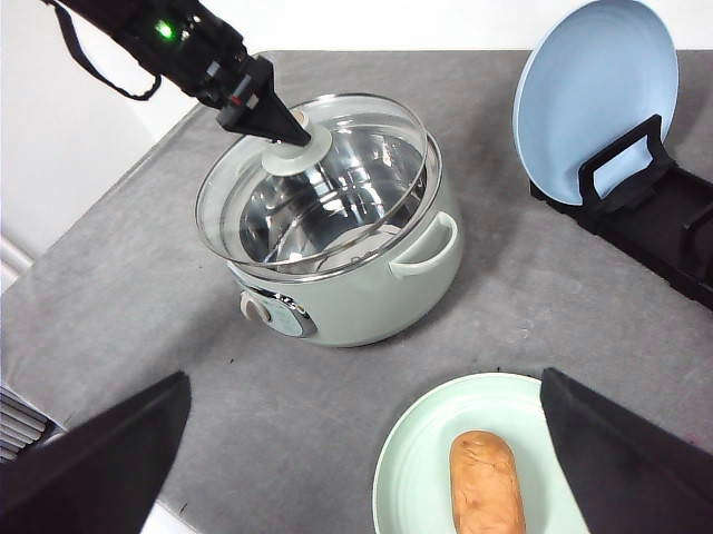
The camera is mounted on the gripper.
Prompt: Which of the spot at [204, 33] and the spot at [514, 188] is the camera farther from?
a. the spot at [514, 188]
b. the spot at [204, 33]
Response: a.

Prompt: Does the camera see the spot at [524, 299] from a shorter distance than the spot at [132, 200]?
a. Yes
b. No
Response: a.

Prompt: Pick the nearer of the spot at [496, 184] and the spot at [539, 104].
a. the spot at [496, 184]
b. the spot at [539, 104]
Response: b.

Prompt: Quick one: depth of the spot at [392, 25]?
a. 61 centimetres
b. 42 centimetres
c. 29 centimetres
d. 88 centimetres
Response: d.

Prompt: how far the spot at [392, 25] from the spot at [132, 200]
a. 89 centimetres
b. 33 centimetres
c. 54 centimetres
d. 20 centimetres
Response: c.

